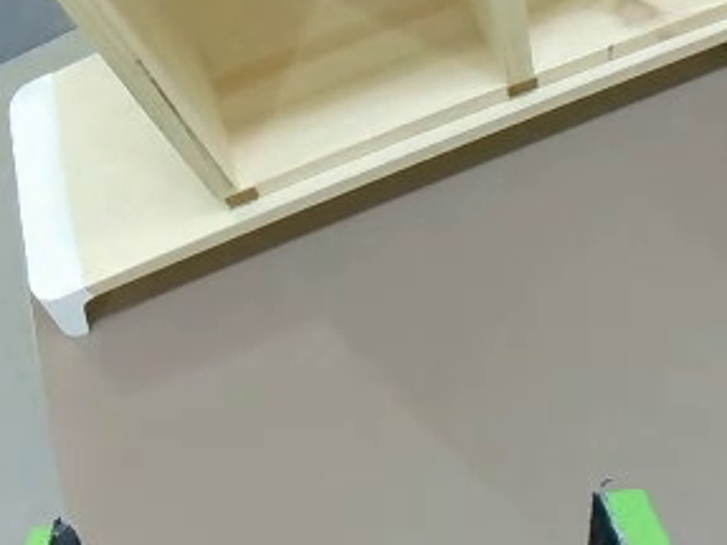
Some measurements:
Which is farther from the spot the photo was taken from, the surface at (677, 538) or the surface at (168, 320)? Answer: the surface at (168, 320)
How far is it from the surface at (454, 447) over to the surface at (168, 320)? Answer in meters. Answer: 0.220 m
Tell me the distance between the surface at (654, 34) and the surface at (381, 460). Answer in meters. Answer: 0.320 m
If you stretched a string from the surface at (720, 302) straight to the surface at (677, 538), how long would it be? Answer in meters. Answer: 0.150 m
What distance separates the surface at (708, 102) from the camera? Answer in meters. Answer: 0.600 m
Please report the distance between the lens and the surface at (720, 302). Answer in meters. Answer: 0.547 m
